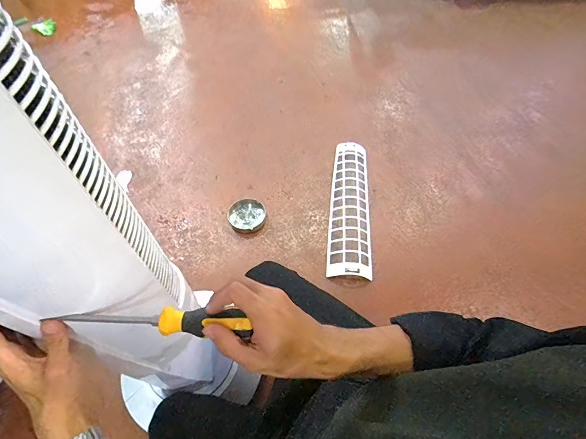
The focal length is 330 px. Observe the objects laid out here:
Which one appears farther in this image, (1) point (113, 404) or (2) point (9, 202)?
(1) point (113, 404)

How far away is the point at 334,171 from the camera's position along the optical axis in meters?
1.187

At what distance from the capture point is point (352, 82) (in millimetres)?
1520

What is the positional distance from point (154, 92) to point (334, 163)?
0.885 m

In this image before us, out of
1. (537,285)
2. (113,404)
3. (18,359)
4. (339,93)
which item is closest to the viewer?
(18,359)

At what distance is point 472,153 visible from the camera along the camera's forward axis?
3.951 feet

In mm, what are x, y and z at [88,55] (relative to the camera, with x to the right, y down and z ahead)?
(-968, -776, 1562)

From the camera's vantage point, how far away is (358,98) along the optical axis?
1.438 metres

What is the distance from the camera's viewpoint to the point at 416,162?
1.196 meters

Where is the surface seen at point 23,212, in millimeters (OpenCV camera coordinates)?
(-210, -5, 257)

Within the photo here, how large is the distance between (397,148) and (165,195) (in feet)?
2.835

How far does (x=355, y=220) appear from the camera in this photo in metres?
1.043

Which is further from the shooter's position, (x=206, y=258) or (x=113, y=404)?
(x=206, y=258)

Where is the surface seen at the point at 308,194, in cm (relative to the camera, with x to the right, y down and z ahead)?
(5.4, -8.7, 114.6)

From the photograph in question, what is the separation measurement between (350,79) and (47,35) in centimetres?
150.5

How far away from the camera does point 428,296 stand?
938mm

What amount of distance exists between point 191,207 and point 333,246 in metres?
0.495

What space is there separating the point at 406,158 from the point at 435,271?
1.474 feet

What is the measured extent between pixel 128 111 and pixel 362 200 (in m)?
1.053

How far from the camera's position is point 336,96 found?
1451 mm

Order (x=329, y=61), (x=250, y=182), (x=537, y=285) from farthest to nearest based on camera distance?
(x=329, y=61)
(x=250, y=182)
(x=537, y=285)

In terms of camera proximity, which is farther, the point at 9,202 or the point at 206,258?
the point at 206,258

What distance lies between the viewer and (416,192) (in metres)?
1.140
